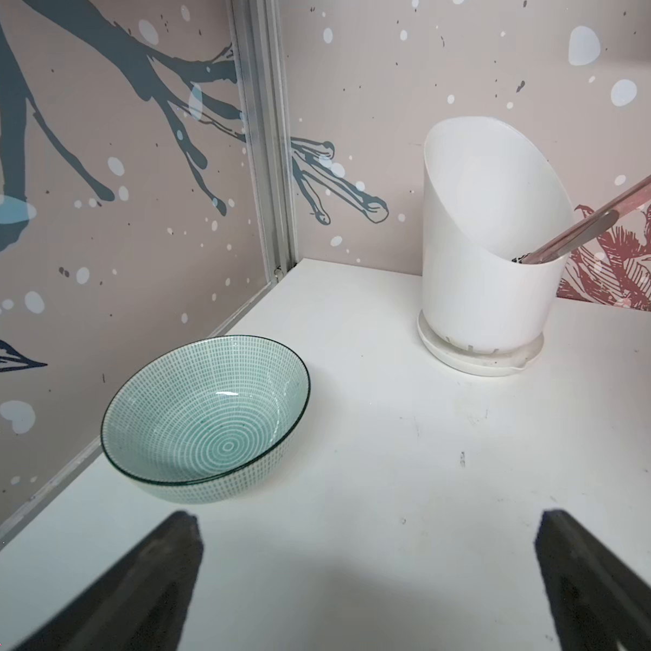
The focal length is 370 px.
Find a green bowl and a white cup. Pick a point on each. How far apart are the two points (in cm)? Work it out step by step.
Green bowl: at (201, 419), depth ~ 24.9 cm
White cup: at (498, 206), depth ~ 33.4 cm
Offset in the image plane ~ 28.1 cm
Depth offset = 33.4 - 24.9 = 8.5 cm
Distance = sqrt(offset in the image plane**2 + depth offset**2) = sqrt(28.1**2 + 8.5**2) = 29.4 cm
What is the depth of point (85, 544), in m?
0.20
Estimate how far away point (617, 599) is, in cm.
6.6
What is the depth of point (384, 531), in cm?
21.1
